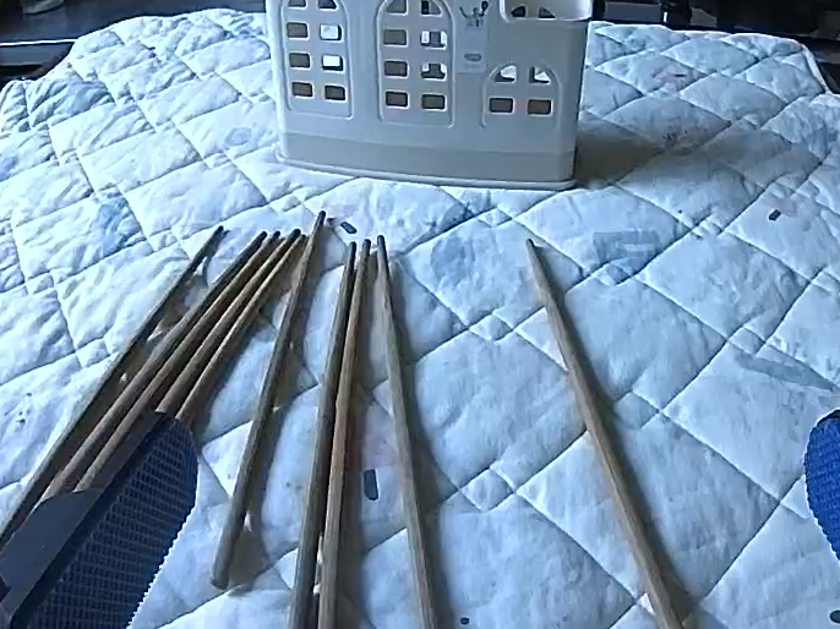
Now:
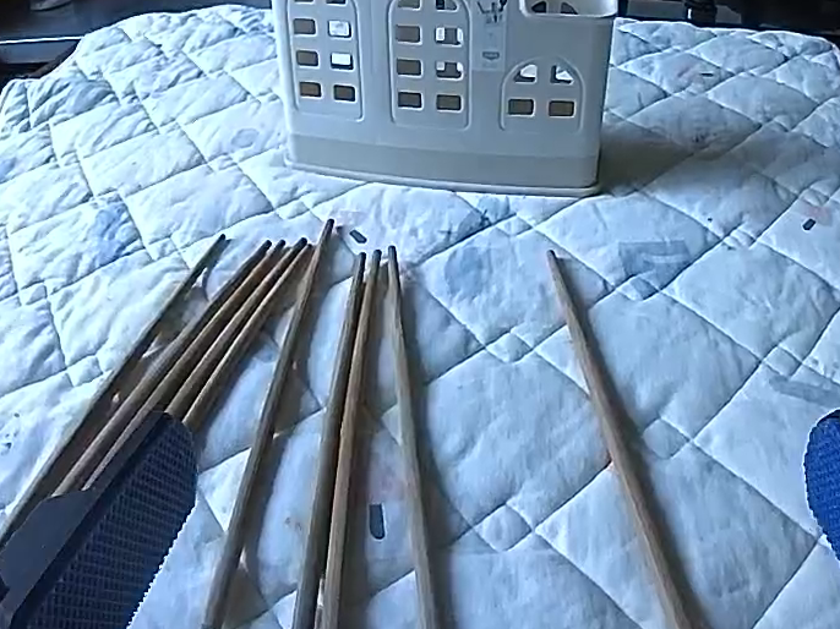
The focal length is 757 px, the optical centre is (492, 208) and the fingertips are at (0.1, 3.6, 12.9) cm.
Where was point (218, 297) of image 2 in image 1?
[218, 284]
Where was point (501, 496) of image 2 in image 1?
[485, 461]
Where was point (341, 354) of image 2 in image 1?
[335, 333]
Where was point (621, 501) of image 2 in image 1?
[595, 465]
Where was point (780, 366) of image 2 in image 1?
[745, 345]
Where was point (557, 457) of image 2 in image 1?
[536, 426]
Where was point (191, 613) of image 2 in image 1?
[200, 570]
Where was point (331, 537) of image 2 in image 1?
[329, 499]
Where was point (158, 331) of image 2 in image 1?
[162, 315]
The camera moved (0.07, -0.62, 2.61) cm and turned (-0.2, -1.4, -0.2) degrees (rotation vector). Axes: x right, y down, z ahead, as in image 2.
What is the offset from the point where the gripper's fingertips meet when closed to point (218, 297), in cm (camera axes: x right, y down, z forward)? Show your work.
Same point in image 1: (218, 284)
Lens distortion: small
Corrected for the turn = (218, 284) rotated by (0.2, 1.4, 0.2) degrees = (239, 280)
Shift in x = 239 - 218 = 21 px
Pixels from centre = 239 - 492 = -253 px
Depth = (focal length · move right - pixels from centre · move ahead) / shift = (757 · 0.07 - (-253) · 2.61) / 21 = (52.99 - (-660.33)) / 21 = 713.32 / 21 = 34.0 cm
Right of the camera ≈ -13.0 cm
Down from the camera ≈ 4.3 cm
Offset = (right, down, depth) - fingertips = (-13.0, 4.3, 34.0) - (0.1, 3.6, 12.9) = (-13.1, 0.7, 21.1) cm
Would closing now pinch that exact spot? no
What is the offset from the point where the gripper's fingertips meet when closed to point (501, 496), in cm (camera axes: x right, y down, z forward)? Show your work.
Same point in image 1: (485, 461)
Lens distortion: too large to triangulate
Estimated depth ≈ 26.0 cm
Right of the camera ≈ 0.3 cm
Down from the camera ≈ 10.4 cm
Offset = (right, down, depth) - fingertips = (0.3, 10.4, 26.0) - (0.1, 3.6, 12.9) = (0.2, 6.8, 13.1) cm
Would closing now pinch that exact spot? no
